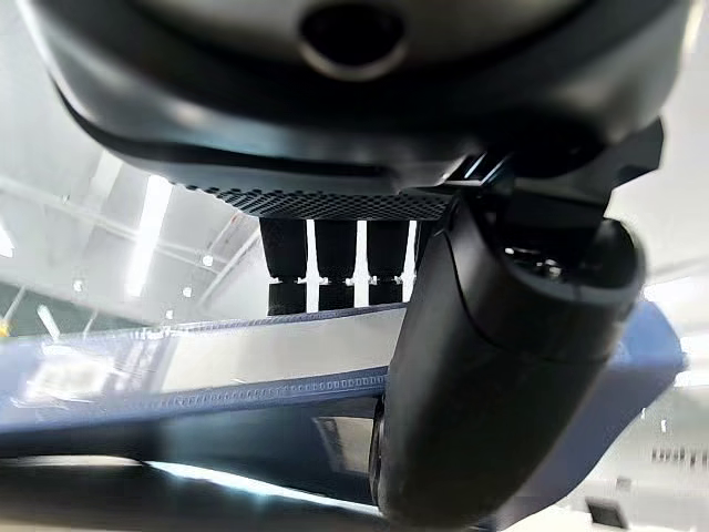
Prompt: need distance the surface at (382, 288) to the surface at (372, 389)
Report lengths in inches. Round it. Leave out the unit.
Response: 2

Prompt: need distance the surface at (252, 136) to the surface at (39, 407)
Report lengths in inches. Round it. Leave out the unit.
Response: 5

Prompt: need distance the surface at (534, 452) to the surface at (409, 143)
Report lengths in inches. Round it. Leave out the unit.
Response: 3

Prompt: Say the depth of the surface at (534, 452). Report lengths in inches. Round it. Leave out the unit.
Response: 3

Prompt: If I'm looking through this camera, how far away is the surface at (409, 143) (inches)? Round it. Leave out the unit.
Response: 2

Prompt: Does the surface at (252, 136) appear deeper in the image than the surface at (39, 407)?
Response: No.

